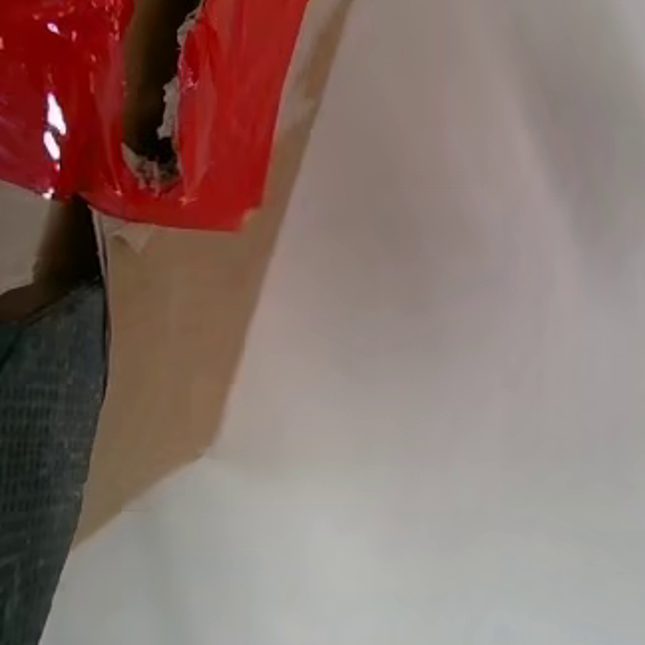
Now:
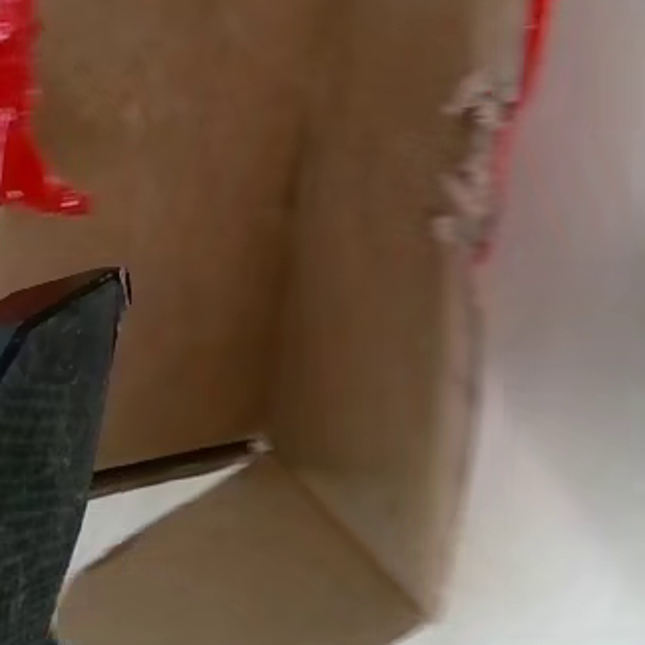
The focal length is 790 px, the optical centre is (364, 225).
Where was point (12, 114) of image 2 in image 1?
moved
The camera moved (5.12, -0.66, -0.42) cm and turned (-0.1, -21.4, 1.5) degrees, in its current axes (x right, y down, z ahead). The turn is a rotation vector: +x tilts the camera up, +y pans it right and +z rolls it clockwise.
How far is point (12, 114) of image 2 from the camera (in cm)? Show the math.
In image 1: it moved, so can't triangulate
Estimated depth ≈ 9.6 cm
